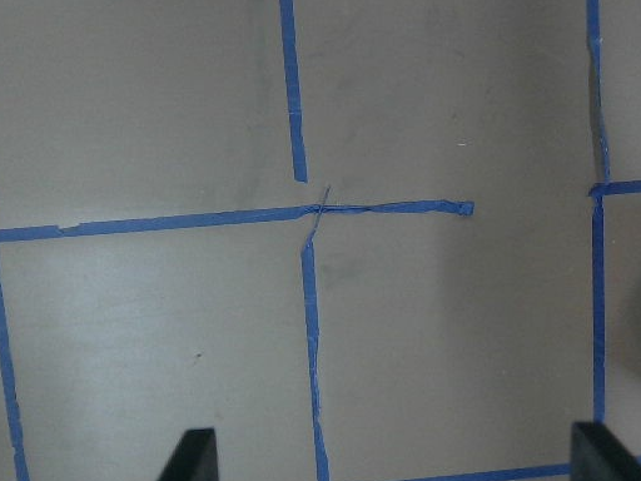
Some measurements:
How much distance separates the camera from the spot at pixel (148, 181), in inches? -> 17.9 in
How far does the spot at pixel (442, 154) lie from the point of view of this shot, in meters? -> 0.456 m
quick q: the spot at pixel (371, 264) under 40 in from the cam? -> Yes
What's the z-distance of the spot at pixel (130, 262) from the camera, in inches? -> 18.3 in
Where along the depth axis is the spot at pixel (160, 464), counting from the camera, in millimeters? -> 491 mm
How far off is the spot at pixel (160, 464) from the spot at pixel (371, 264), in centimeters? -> 24.0 cm
